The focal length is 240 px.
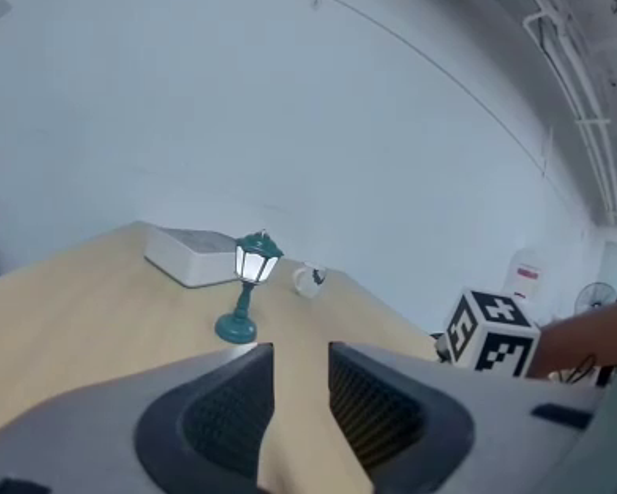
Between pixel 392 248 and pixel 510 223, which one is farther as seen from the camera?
pixel 510 223

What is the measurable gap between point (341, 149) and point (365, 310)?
74.5 centimetres

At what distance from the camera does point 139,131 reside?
2.594 ft

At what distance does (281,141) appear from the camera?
0.98 metres

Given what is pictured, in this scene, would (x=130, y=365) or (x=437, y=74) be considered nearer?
(x=130, y=365)

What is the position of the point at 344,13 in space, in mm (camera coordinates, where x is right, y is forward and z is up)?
(211, 912, 1223)

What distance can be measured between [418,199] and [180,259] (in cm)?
124.0

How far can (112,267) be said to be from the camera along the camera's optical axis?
439 mm

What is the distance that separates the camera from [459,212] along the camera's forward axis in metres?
1.40

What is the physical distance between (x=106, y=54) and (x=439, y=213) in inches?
76.21

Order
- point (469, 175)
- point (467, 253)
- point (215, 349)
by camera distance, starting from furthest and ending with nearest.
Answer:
point (467, 253) → point (469, 175) → point (215, 349)

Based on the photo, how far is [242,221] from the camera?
1027 mm

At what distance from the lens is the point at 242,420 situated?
0.09 meters

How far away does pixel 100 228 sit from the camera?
83.2 cm

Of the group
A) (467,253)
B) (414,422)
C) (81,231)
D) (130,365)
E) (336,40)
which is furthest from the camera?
(467,253)

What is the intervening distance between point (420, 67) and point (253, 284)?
1.53 metres

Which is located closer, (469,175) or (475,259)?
(469,175)

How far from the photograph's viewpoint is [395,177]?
3.936 ft

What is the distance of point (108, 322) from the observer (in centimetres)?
28.8

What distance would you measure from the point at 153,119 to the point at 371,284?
1351 millimetres

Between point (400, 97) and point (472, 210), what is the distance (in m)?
0.90

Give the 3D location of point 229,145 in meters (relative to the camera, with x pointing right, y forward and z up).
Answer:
(-0.336, 0.925, 0.429)

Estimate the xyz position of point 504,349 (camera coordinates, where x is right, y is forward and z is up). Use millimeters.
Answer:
(172, 173, -94)
